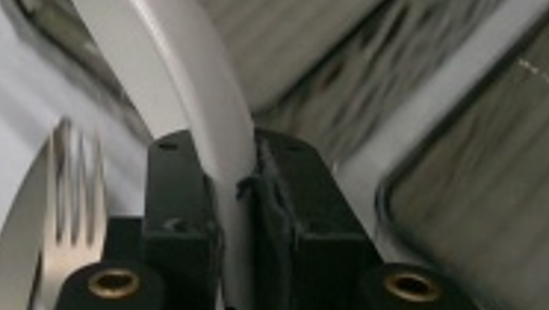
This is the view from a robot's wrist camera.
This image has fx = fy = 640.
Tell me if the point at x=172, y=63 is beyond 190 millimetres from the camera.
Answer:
no
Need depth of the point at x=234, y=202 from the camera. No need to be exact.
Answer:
Looks like 9 centimetres.
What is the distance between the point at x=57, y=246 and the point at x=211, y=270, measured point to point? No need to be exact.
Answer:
Estimated: 16 centimetres.
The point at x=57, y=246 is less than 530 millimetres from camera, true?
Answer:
yes
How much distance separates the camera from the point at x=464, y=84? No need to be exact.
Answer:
Estimated at 25 centimetres.
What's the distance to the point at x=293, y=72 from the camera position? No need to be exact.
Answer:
25 centimetres.
